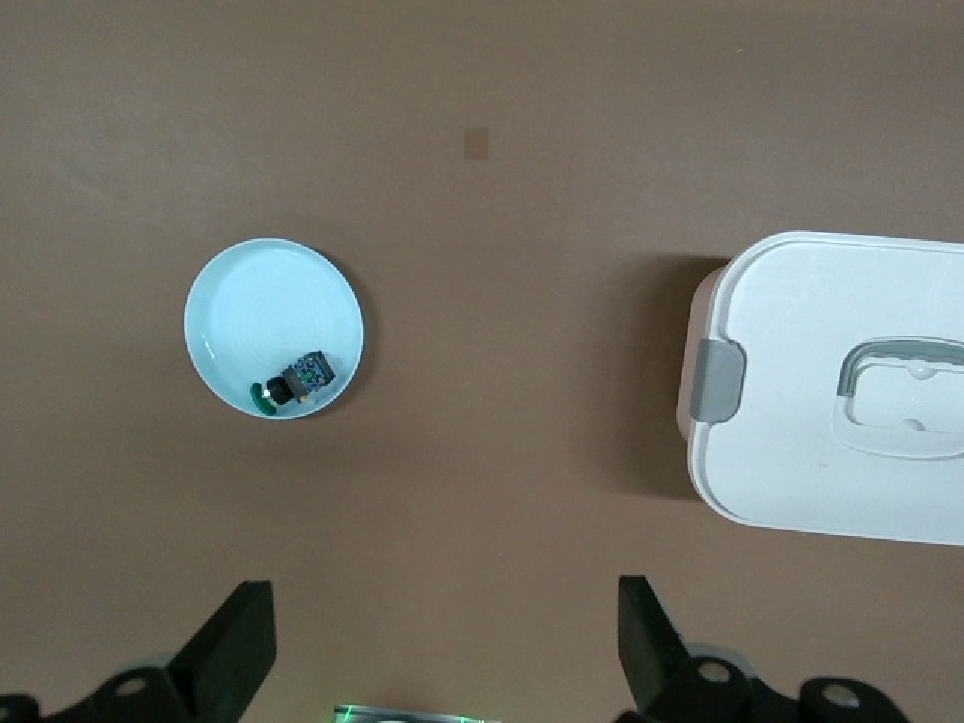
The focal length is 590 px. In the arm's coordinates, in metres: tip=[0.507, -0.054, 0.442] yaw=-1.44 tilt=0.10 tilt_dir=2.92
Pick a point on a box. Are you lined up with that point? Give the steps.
Box: pixel (844, 392)
Where the gripper would land: (492, 348)
Gap right in the image ≈ 0.277 m
Gap up in the image ≈ -0.014 m
Image right, in the arm's axes = (cos(yaw), sin(yaw)) = (cos(-1.44), sin(-1.44)) = (0.130, -0.991)
Image up, in the arm's axes = (-sin(yaw), cos(yaw)) = (0.991, 0.130)
Move = gap right × image right + gap up × image up = 0.277 × (0.130, -0.991) + (-0.014) × (0.991, 0.130) = (0.022, -0.276) m
New position = tip + move = (0.507, -0.054) + (0.022, -0.276) = (0.529, -0.330) m
Distance to move = √(0.022² + (-0.276)²) = 0.277 m
Lined up (within 0.02 m)? 0.277 ≥ 0.02, so no
